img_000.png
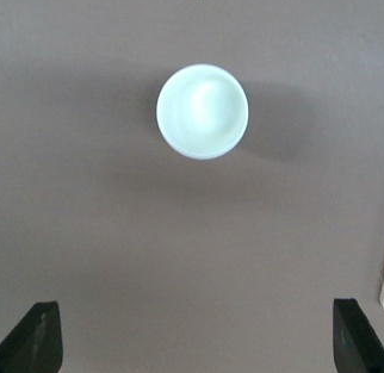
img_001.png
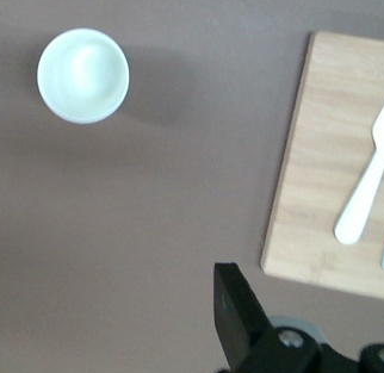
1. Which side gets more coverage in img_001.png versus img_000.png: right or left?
right
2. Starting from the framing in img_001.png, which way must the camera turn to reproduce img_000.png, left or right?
left
